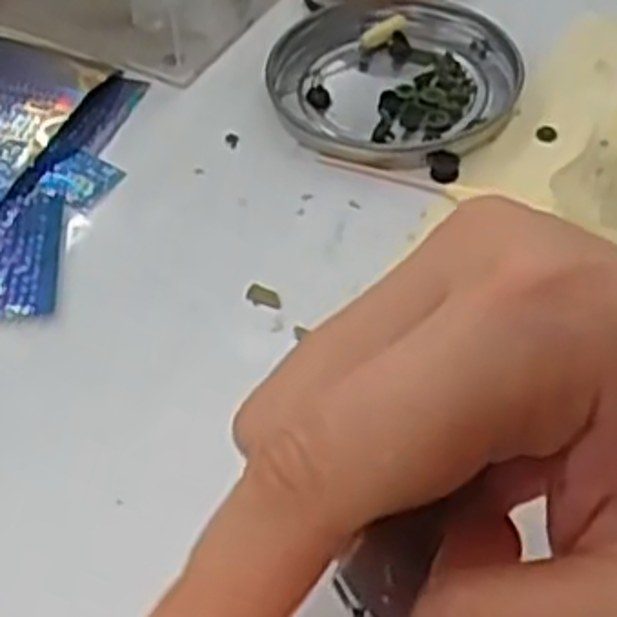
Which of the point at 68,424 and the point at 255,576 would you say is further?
the point at 68,424

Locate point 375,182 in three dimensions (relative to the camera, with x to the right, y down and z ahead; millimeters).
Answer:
(20, -37, 343)

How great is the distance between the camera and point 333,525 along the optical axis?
0.156 metres

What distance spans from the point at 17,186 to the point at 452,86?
0.460 ft

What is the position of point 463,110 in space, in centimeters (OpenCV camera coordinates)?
(4.9, -6.3, 36.5)

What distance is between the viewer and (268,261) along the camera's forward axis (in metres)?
0.325

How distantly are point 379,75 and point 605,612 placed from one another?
0.253 m

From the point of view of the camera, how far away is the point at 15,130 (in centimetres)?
35.9

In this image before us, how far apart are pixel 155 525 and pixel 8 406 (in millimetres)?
55

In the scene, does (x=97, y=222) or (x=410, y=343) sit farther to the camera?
(x=97, y=222)

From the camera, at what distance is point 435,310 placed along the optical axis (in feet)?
0.547

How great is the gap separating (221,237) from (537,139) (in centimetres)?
10.4

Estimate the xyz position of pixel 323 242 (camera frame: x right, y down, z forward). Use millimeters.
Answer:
(4, -19, 331)

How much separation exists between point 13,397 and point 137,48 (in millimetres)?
139

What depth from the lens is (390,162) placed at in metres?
0.347

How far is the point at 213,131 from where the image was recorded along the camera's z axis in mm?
362

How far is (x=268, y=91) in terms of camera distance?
1.194ft

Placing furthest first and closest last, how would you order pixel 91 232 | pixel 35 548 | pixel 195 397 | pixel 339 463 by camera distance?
1. pixel 91 232
2. pixel 195 397
3. pixel 35 548
4. pixel 339 463

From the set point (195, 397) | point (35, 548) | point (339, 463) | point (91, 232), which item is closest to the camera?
point (339, 463)

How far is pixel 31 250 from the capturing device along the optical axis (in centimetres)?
32.8

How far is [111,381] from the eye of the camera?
300 mm

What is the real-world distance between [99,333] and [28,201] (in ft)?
0.192

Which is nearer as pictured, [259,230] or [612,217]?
[612,217]
